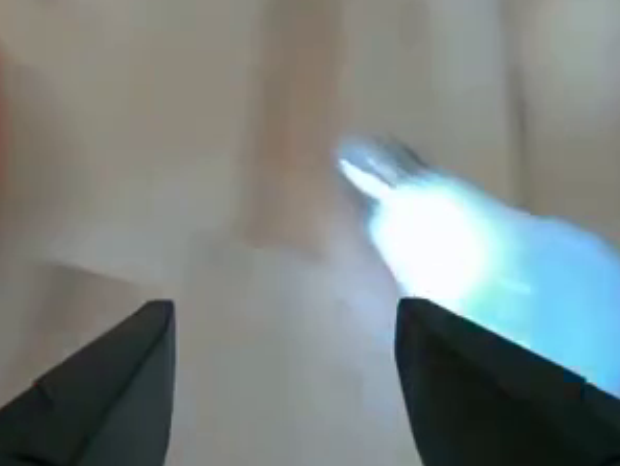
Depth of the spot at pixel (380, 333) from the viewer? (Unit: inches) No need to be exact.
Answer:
Roughly 8 inches from the viewpoint.
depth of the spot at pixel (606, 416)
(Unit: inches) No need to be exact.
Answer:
It's about 3 inches away.
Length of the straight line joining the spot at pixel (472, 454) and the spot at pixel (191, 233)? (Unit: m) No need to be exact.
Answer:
That's roughly 0.13 meters.
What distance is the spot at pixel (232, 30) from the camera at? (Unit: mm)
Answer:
Estimated at 238 millimeters.
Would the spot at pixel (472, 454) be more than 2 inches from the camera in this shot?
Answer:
Yes
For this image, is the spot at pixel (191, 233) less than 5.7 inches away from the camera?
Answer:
No
